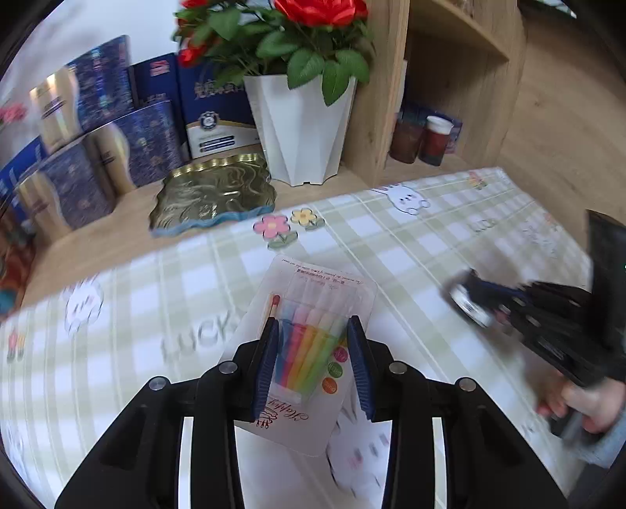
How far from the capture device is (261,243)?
0.834 ft

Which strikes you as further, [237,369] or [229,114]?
[229,114]

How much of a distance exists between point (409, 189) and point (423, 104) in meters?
0.516

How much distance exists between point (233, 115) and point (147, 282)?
0.407 meters

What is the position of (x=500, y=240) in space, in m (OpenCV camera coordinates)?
(0.293, -0.030, 0.289)

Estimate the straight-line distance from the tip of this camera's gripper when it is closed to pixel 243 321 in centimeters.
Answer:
8.6

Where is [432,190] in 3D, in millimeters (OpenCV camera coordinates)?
(205, -118, 361)

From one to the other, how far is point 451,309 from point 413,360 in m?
0.073

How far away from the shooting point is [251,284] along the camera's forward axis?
0.219m

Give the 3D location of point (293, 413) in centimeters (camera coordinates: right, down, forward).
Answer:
(-0.9, 7.5, 10.0)

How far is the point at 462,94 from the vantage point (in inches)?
18.23

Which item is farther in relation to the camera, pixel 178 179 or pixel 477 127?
pixel 477 127

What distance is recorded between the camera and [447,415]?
0.057m

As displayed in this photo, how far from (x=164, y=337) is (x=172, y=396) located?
0.468 ft

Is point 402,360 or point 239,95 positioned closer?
point 402,360

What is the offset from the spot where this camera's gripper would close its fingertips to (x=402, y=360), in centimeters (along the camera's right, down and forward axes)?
(7.5, 4.7, 4.4)

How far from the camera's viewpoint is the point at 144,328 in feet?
0.580

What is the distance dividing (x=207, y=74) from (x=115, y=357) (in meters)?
0.494

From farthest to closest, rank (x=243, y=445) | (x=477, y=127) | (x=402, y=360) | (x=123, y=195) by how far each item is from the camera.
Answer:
(x=477, y=127), (x=123, y=195), (x=402, y=360), (x=243, y=445)

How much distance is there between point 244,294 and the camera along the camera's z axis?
0.693ft

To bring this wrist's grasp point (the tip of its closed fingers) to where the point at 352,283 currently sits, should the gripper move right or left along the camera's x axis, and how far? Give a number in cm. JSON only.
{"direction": "right", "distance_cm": 2.5}

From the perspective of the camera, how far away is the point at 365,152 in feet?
1.240

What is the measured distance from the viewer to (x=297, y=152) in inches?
12.93

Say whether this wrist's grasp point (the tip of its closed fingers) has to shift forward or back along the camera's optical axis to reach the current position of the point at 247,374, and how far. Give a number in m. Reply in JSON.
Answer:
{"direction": "back", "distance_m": 0.057}

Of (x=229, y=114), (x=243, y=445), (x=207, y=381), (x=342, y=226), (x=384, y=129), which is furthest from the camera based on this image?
(x=229, y=114)

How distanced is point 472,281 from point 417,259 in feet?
0.245

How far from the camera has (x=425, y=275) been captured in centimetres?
23.6
